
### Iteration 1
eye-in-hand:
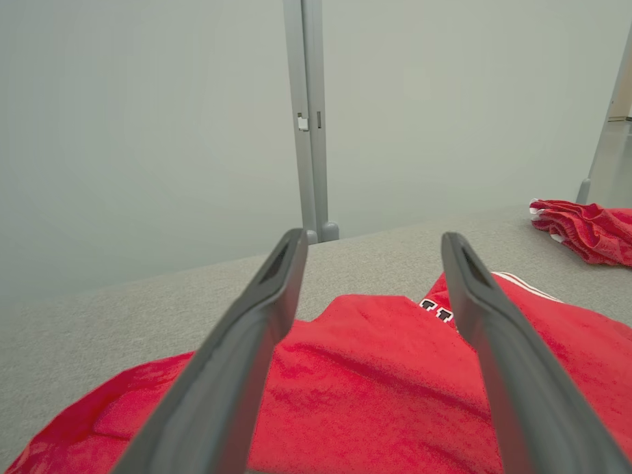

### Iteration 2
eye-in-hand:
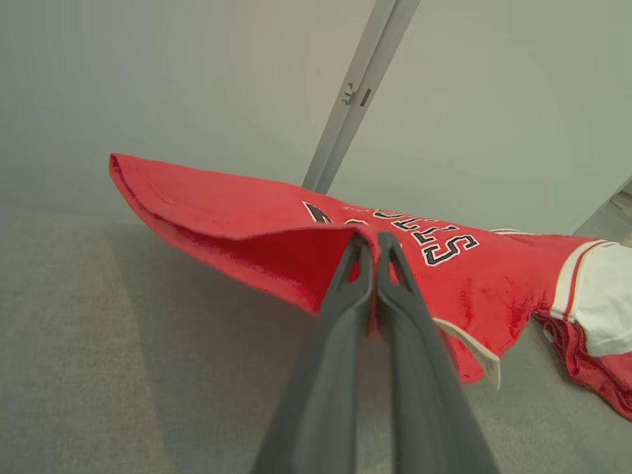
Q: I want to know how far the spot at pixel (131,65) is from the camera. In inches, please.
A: 18.7 inches
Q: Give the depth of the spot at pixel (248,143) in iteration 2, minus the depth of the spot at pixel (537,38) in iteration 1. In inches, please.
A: -5.3 inches
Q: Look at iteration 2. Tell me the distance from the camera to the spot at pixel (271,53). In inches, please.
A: 19.5 inches
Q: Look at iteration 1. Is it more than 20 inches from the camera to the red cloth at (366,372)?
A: no
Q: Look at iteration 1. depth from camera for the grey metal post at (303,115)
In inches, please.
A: 25.9 inches
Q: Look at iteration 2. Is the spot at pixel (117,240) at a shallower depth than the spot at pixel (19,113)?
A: yes
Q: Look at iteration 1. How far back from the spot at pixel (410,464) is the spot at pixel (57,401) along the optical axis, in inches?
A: 3.1 inches
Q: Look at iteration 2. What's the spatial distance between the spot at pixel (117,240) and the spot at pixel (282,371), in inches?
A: 7.5 inches
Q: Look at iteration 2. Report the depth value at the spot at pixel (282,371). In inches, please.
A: 10.6 inches
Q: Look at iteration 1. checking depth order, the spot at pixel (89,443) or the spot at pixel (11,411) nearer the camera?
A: the spot at pixel (89,443)
